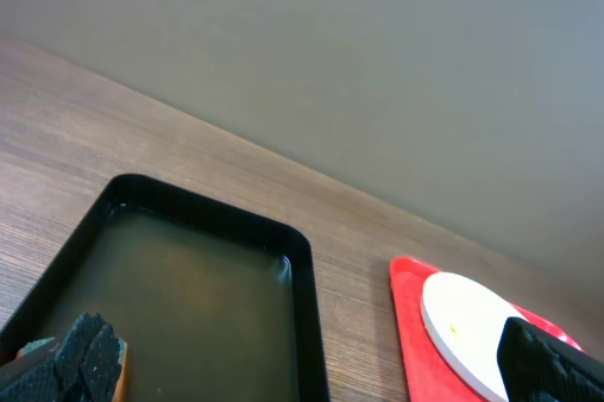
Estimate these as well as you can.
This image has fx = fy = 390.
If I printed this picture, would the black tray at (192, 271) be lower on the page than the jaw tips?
no
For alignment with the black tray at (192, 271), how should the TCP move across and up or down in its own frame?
left: 3.8 in, down: 4.8 in
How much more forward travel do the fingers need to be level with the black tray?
7.6 in
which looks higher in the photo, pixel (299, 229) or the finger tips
pixel (299, 229)
